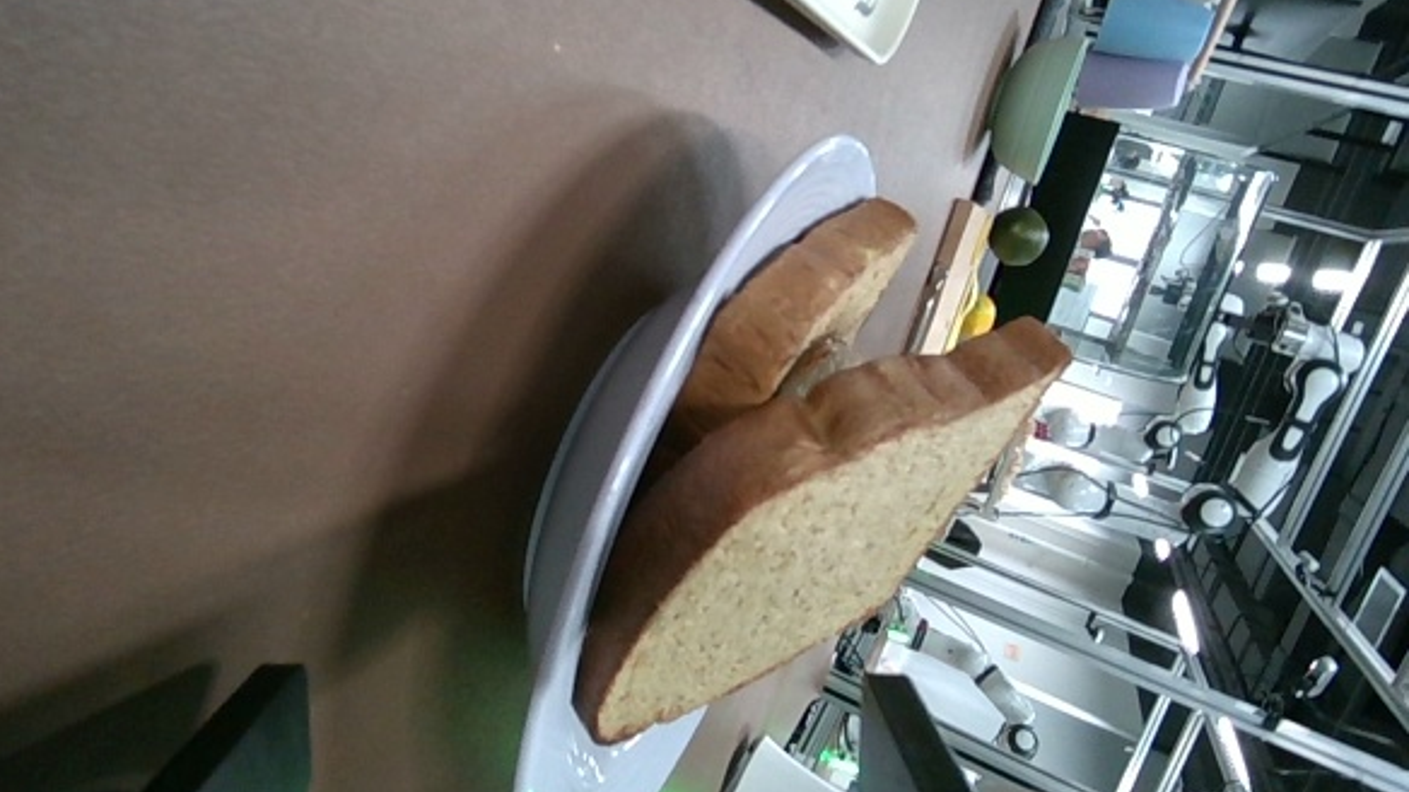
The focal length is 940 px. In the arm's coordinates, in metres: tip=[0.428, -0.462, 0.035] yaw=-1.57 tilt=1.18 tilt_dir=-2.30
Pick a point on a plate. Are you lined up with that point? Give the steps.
Plate: pixel (585, 790)
Spot straight below the gripper: (532, 692)
Offset right in the image ≈ 0.017 m
Offset up in the image ≈ -0.086 m
Image right, in the arm's axes = (cos(yaw), sin(yaw)) = (cos(-1.57), sin(-1.57)) = (0.001, -1.000)
Image up, in the arm's axes = (-sin(yaw), cos(yaw)) = (1.000, 0.001)
Move = offset right * image right + offset up * image up = 0.017 * (0.001, -1.000) + (-0.086) * (1.000, 0.001) = (-0.086, -0.017) m
Target = tip + move = (0.428, -0.462) + (-0.086, -0.017) = (0.342, -0.479) m
Distance to move = sqrt((-0.086)^2 + (-0.017)^2) = 0.088 m
Lined up (within 0.02 m)? 0.088 >= 0.02, so no
